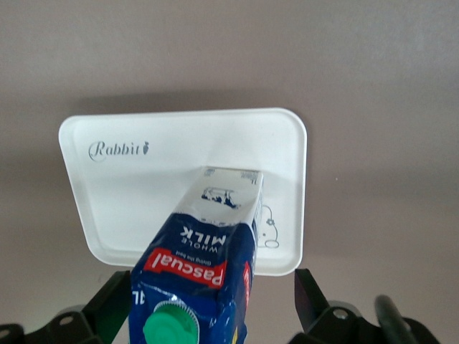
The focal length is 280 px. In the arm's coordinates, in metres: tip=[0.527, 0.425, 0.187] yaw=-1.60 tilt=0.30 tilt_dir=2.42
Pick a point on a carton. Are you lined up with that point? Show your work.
Carton: pixel (204, 258)
Where the gripper would land: (239, 201)
Error right in the picture ≈ -0.013 m
Error up in the picture ≈ -0.009 m
Picture right, in the arm's axes = (cos(yaw), sin(yaw)) = (cos(-1.60), sin(-1.60)) = (-0.029, -1.000)
Picture up, in the arm's axes = (-sin(yaw), cos(yaw)) = (1.000, -0.029)
Move = error right * picture right + error up * picture up = -0.013 * (-0.029, -1.000) + (-0.009) * (1.000, -0.029) = (-0.009, 0.013) m
Target = tip + move = (0.527, 0.425) + (-0.009, 0.013) = (0.518, 0.438) m
Length of the move = sqrt((-0.009)^2 + 0.013^2) = 0.016 m
Lined up (within 0.02 m)? 0.016 < 0.02, so yes
